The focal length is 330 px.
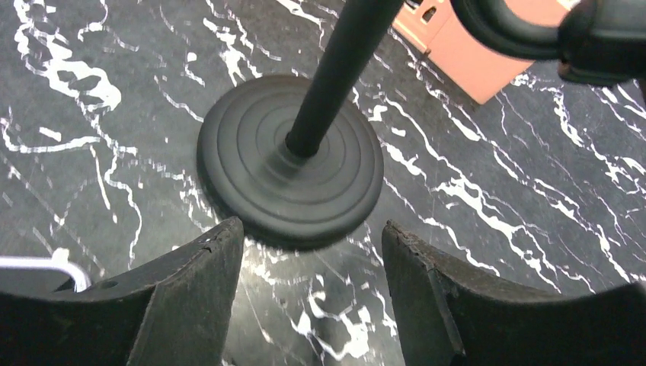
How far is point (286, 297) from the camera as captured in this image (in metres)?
0.170

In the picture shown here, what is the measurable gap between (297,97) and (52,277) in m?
0.151

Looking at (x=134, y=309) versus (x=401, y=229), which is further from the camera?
(x=401, y=229)

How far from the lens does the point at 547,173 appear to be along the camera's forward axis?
271mm

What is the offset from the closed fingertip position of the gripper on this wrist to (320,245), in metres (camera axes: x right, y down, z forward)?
(0.004, 0.015, 0.036)

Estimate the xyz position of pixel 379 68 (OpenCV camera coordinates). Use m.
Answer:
(0.050, -0.094, 0.261)

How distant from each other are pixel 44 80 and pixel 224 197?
0.121 m

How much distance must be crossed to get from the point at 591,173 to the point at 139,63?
370mm

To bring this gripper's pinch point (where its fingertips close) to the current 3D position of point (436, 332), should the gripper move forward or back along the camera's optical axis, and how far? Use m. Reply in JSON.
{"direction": "back", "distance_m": 0.065}

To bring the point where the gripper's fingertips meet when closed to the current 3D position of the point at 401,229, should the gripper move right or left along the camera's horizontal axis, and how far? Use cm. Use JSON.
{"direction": "right", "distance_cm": 3.5}

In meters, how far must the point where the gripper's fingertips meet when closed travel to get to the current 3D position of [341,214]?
0.037

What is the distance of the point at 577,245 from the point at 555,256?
0.027 m

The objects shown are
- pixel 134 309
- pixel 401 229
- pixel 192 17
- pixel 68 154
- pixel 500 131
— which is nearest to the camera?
pixel 134 309

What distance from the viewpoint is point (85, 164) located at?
16.7cm

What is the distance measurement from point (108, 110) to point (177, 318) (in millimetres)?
151

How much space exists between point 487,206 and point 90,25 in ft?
0.948

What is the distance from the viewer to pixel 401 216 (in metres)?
0.211

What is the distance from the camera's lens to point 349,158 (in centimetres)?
19.8

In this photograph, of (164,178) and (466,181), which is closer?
(164,178)

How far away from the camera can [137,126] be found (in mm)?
183

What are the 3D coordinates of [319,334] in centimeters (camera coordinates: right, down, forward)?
(0.1, 7.6, 16.8)

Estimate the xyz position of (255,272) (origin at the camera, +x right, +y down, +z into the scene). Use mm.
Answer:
(-32, 45, 171)

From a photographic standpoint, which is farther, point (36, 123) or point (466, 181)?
point (466, 181)

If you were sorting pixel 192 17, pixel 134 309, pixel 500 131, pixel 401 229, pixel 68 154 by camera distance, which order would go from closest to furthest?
pixel 134 309 → pixel 401 229 → pixel 68 154 → pixel 192 17 → pixel 500 131

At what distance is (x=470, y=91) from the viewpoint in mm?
280

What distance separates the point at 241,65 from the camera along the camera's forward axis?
0.222 meters

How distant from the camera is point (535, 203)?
0.253 meters
